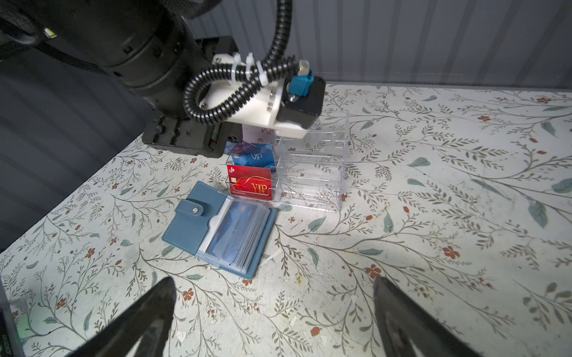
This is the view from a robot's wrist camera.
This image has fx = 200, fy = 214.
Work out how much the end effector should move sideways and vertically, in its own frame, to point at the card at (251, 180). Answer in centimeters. left: 3.9 and down: 7.9
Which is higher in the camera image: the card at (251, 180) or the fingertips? the card at (251, 180)
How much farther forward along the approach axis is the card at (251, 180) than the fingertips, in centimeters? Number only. 24.6
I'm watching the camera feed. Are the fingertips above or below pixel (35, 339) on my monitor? above
